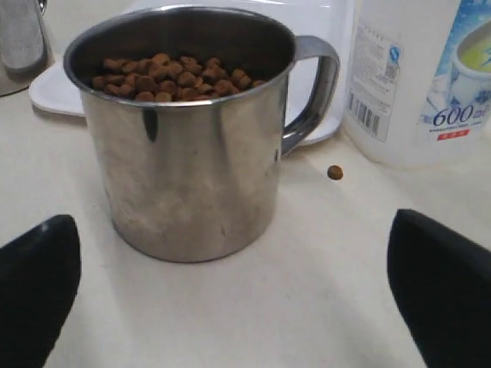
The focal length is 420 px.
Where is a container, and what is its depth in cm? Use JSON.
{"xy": [421, 96], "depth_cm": 18.9}
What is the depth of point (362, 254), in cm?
17.6
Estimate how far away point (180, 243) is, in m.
0.165
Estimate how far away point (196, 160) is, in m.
0.140
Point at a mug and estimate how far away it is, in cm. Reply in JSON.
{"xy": [191, 167], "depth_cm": 14.1}
